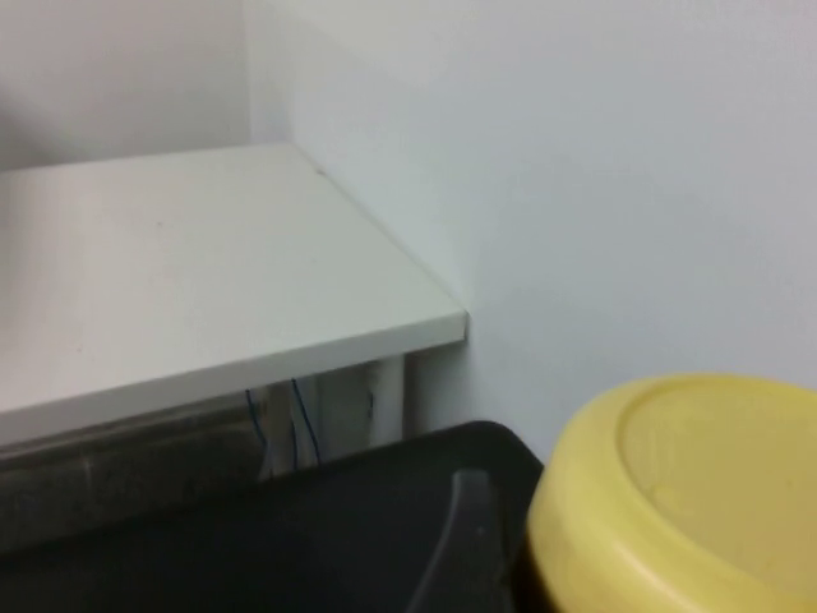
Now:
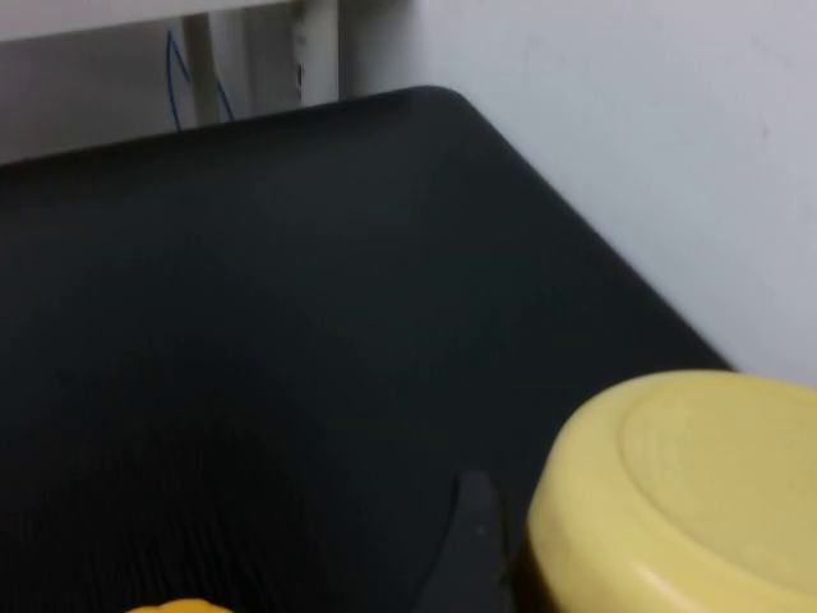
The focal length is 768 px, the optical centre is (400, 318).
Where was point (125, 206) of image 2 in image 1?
[255, 566]
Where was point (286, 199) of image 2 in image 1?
[381, 554]
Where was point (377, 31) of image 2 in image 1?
[440, 373]
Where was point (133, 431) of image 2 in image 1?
out of view
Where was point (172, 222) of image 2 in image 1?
[293, 581]
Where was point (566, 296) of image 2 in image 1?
out of view
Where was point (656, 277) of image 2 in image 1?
out of view
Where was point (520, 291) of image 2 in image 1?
out of view
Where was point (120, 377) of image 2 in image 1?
out of view
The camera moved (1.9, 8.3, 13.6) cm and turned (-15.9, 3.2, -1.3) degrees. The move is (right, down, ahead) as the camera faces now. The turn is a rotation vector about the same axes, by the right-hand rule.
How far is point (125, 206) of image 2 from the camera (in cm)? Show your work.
Match in image 1: (255, 566)
Lens distortion: small
Corrected for the turn = (255, 566) rotated by (15.9, -3.2, 1.3) degrees = (215, 343)
Disparity in y = 343 - 206 = 137 px
Pixels from centre = 343 - 318 = 25 px
Depth = (focal length * move down - pixels from centre * move ahead) / disparity = (768 * 8.3 - 25 * 13.6) / 137 = (6374.4 - 340) / 137 = 6034.4 / 137 = 44.0 cm
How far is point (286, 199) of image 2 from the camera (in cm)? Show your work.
Match in image 1: (381, 554)
Lens distortion: small
Corrected for the turn = (381, 554) rotated by (15.9, -3.2, 1.3) degrees = (337, 333)
Disparity in y = 333 - 199 = 134 px
Pixels from centre = 333 - 318 = 15 px
Depth = (focal length * move down - pixels from centre * move ahead) / disparity = (768 * 8.3 - 15 * 13.6) / 134 = (6374.4 - 204) / 134 = 6170.4 / 134 = 46.0 cm
